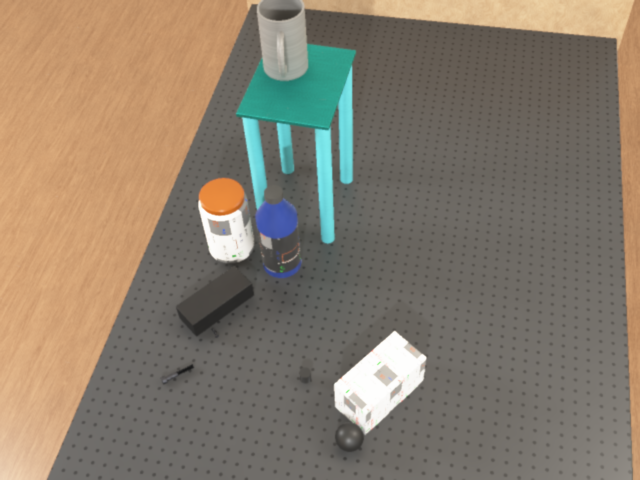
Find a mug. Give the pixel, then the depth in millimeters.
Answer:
[283,38], 1154 millimeters

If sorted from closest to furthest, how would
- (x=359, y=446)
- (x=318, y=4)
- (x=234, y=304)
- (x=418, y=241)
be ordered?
(x=359, y=446) → (x=234, y=304) → (x=418, y=241) → (x=318, y=4)

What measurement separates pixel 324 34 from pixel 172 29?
143.2cm

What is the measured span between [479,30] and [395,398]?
0.958m

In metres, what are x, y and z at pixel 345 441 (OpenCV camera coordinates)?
(0.037, 0.294, 1.134)

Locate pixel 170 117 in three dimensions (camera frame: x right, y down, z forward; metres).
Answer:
(-0.524, -0.430, 2.728)

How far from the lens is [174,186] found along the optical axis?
150.6cm

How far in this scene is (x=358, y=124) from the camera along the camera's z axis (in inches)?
62.70

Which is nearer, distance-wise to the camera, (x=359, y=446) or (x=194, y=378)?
(x=359, y=446)

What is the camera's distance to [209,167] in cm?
153.4

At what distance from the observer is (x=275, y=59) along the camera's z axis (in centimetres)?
120.5

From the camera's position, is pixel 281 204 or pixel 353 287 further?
pixel 353 287

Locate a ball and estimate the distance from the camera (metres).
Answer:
[349,437], 1.134 metres

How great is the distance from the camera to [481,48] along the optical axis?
1726 millimetres

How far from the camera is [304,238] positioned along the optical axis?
4.644 ft

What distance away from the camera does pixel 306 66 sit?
4.079 feet

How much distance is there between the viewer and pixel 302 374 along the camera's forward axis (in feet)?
4.013

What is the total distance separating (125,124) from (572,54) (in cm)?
159.4

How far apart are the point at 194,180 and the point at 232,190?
9.38 inches
